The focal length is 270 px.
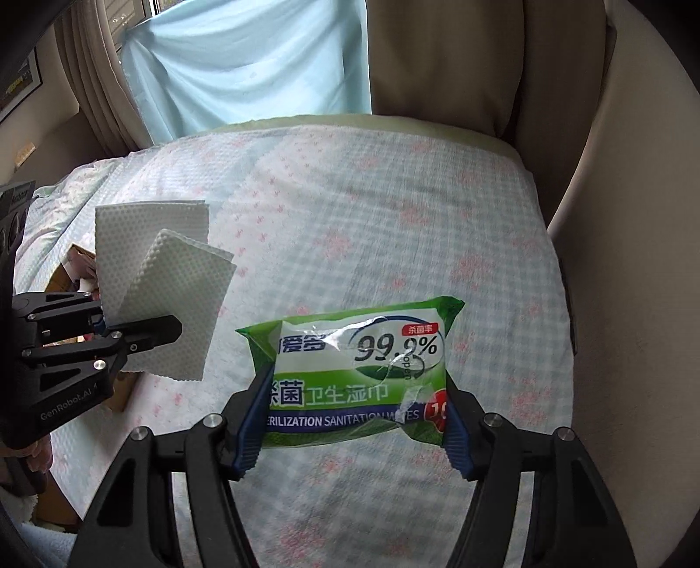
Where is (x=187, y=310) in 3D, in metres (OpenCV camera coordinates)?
(-0.110, 0.007, 0.158)

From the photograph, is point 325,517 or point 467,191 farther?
point 467,191

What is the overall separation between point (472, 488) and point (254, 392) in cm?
21.4

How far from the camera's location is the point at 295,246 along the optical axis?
346 millimetres

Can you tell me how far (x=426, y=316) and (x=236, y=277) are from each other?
0.294 meters

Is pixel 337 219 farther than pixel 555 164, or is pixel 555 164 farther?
pixel 555 164

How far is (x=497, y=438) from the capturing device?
63mm

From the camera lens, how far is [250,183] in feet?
1.463

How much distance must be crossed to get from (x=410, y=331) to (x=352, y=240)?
0.831 ft

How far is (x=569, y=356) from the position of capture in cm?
21.1

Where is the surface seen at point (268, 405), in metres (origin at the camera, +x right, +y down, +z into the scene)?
(-0.031, 0.041, 0.094)

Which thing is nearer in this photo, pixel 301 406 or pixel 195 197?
pixel 301 406

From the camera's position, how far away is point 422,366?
92 mm

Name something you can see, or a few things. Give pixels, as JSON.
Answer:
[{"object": "beige padded headboard", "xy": [621, 218]}]

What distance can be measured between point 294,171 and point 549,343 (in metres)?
0.474

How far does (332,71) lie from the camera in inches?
25.83

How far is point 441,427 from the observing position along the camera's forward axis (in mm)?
85

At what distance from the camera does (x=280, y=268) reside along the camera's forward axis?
329 millimetres
